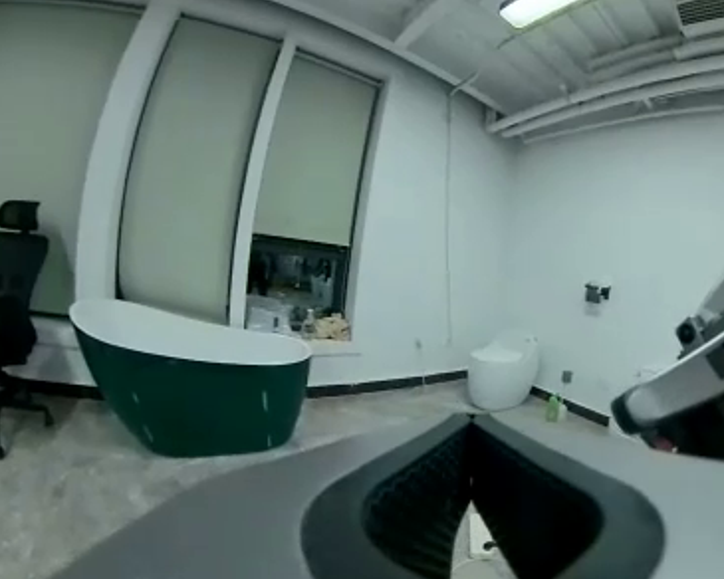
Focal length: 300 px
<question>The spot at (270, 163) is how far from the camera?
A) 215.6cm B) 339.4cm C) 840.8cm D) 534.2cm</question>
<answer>A</answer>
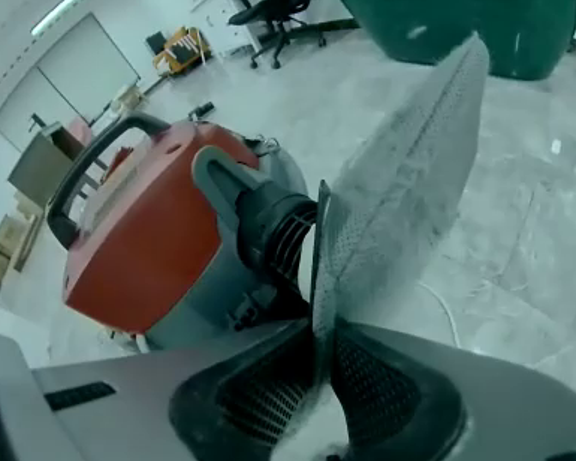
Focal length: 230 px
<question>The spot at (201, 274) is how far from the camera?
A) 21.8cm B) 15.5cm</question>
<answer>B</answer>
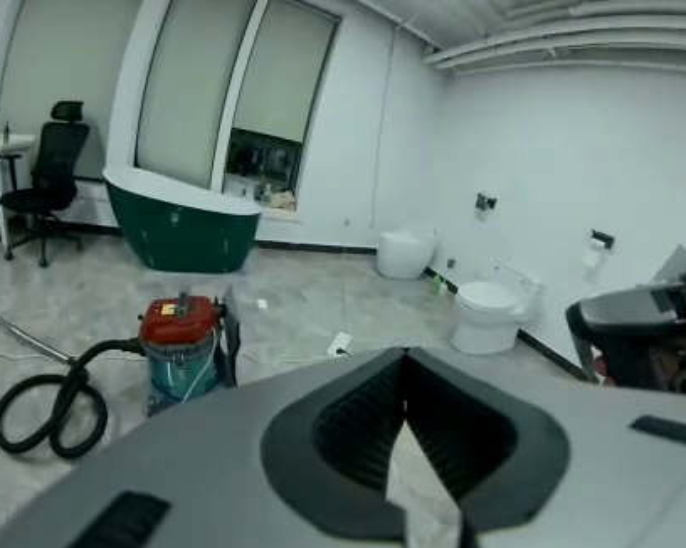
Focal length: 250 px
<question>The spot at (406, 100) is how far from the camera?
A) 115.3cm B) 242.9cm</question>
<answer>B</answer>
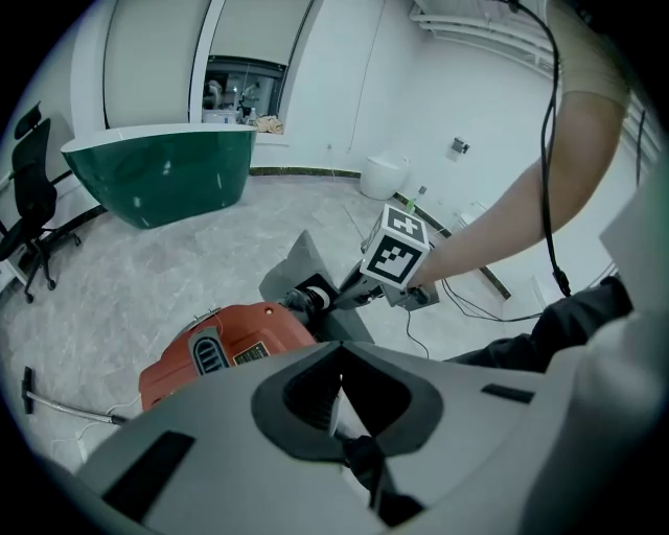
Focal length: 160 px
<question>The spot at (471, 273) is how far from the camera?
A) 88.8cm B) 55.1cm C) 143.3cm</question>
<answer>C</answer>
